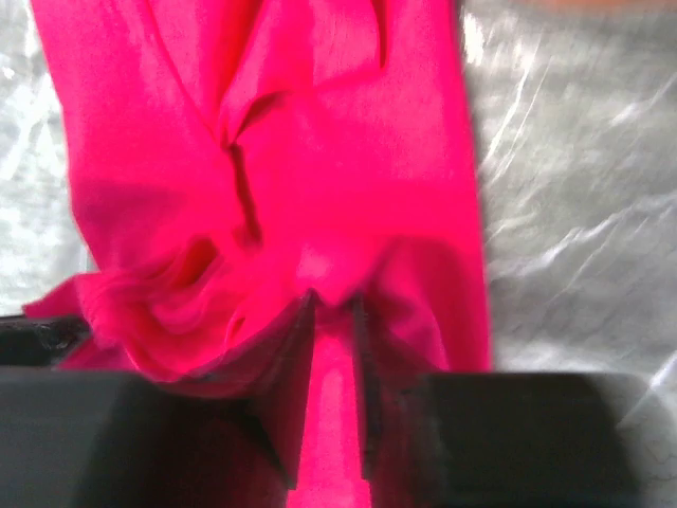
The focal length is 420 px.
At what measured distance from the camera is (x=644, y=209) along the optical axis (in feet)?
0.497

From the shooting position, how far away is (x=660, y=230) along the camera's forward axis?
0.495 ft

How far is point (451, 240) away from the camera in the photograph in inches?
6.70

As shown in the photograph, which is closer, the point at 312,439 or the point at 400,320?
the point at 400,320

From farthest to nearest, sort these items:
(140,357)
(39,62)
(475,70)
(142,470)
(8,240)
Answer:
(8,240) → (39,62) → (140,357) → (475,70) → (142,470)

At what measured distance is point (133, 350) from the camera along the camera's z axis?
0.190 metres

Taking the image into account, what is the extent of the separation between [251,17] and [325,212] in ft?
0.289

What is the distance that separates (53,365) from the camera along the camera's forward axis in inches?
7.38

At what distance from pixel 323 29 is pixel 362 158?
0.054m

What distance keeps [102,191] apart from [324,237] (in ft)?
0.427

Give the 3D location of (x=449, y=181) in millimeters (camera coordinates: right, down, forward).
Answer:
(41, -28, 166)

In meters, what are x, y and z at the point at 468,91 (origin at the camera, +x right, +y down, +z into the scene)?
(0.048, -0.064, 0.165)

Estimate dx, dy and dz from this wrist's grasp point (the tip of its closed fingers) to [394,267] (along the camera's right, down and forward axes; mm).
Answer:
(24, -12, 19)

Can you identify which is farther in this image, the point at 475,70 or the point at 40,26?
the point at 40,26

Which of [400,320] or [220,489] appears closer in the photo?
[220,489]

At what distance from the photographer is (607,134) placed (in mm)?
151

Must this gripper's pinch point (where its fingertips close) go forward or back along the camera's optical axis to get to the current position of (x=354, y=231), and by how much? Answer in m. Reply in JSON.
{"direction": "forward", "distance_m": 0.031}

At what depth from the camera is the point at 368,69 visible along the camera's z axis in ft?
0.541

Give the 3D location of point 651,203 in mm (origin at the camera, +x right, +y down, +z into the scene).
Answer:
(111, -18, 150)

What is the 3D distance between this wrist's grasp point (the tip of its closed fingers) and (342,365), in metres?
0.057

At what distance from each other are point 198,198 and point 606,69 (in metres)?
0.181

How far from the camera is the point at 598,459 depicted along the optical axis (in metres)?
0.030

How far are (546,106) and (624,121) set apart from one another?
0.089 feet

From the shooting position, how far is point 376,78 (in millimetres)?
167

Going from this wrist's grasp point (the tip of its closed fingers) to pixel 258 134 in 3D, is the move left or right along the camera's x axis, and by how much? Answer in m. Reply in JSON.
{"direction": "left", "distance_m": 0.035}

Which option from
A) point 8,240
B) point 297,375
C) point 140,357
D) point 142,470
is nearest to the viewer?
point 142,470

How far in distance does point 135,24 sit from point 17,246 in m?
0.193
